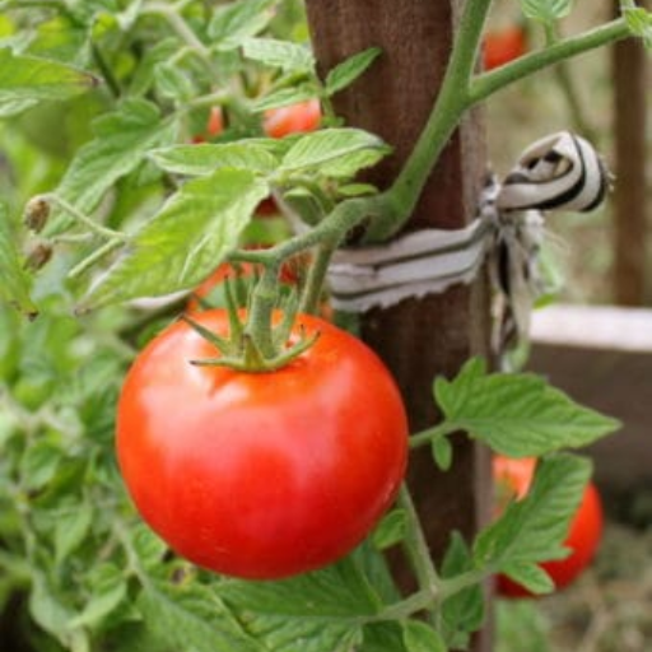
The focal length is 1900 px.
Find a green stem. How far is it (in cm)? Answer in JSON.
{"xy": [545, 59], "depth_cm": 49.5}
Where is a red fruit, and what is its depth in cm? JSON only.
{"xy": [261, 450], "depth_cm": 47.1}
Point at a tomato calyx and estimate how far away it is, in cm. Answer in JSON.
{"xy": [250, 349], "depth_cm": 47.9}
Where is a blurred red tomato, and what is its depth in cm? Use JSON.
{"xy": [577, 532], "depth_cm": 73.8}
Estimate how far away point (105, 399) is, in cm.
65.3
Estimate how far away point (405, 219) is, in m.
0.552
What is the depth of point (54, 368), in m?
0.690
